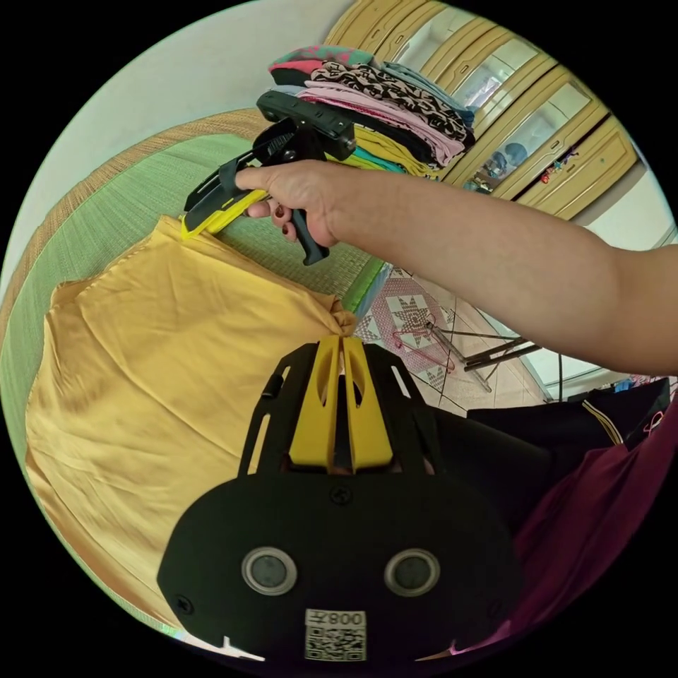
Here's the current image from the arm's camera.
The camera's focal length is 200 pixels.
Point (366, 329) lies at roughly 1.29 meters from the camera.
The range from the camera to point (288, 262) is 0.34 meters.
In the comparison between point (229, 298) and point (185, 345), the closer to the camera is point (185, 345).
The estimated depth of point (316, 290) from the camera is 0.34 meters.
